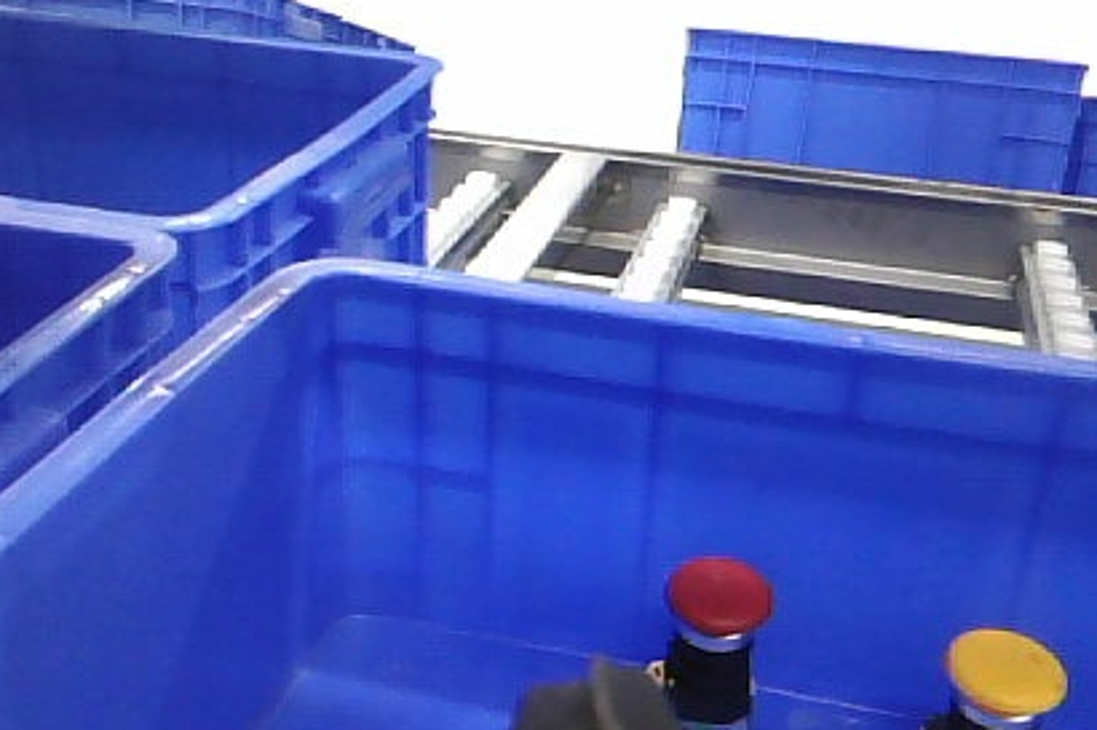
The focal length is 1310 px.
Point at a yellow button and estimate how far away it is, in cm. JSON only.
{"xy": [1012, 675], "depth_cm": 42.0}
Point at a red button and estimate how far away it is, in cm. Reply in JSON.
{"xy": [715, 594], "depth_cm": 45.1}
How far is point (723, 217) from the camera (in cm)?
109.5
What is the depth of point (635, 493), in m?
0.49
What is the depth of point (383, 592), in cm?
53.7
